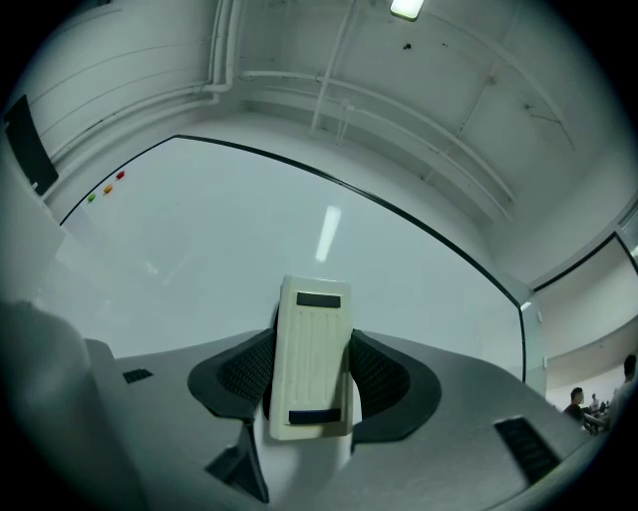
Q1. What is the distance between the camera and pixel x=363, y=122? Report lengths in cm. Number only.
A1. 118.8

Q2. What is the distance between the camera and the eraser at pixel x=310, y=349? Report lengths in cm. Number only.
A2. 8.4

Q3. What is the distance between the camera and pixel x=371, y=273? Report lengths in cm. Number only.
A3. 16.2

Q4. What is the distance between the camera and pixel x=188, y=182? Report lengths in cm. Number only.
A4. 19.5

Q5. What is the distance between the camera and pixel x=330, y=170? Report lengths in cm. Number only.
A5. 101.0

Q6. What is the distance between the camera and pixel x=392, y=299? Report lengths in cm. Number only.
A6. 14.8

